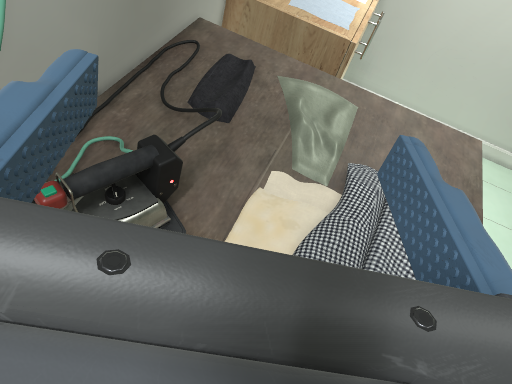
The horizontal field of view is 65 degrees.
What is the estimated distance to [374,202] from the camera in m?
0.821

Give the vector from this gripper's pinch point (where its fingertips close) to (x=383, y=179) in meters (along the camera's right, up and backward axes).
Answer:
(0.052, -0.022, -0.008)

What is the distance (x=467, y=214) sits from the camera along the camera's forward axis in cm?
12.1

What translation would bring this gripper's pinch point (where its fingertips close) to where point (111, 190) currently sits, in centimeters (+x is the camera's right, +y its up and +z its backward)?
(-22.2, -2.5, -47.2)

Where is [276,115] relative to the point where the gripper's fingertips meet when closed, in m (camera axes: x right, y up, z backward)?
(0.051, 0.157, -0.817)

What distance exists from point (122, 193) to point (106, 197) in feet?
0.079

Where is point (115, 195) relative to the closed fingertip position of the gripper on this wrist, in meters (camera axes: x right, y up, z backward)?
(-0.211, -0.032, -0.460)

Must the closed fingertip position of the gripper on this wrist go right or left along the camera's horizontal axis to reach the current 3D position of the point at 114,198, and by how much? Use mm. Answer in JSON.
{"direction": "left", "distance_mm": 214}

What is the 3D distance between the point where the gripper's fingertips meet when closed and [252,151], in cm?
72.0

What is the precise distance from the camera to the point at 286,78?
1068mm

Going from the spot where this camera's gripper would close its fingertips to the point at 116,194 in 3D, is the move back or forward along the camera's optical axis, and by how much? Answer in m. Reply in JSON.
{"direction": "forward", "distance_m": 0.461}

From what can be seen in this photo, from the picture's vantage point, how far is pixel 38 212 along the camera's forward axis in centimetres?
6.2

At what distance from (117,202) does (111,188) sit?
0.083 ft

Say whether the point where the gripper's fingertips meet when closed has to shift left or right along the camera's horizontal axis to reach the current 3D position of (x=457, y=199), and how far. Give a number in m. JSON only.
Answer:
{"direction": "right", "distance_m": 0.064}

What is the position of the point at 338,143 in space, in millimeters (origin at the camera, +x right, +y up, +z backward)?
(190, 112, -927)

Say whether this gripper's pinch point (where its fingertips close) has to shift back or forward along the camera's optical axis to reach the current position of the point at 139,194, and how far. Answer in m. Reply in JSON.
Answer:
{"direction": "forward", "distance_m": 0.495}

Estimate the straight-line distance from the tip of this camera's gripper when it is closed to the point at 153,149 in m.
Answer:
0.486

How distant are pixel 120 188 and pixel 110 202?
2.7cm

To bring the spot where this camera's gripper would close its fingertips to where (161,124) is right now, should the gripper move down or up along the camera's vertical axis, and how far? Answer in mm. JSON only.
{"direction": "up", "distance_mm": 116}

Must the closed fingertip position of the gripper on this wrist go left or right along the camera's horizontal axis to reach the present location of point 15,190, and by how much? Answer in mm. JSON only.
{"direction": "left", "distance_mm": 54}
